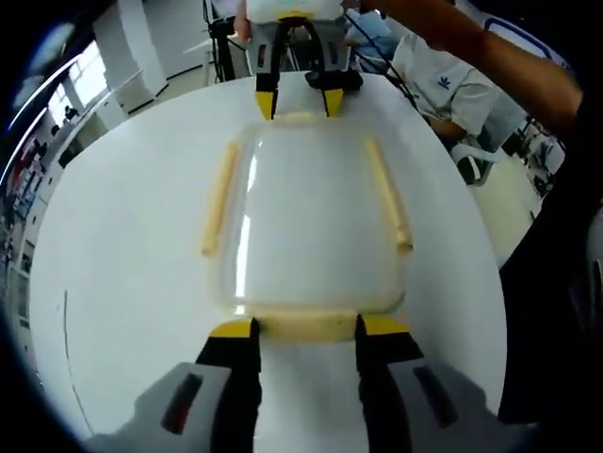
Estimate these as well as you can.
Between the surface at (408, 216) and the surface at (283, 162), the distance is 0.127 m.
The surface at (432, 94) is at a depth of 0.484 m.
The distance between the lens and the surface at (148, 304) is 0.124 m.
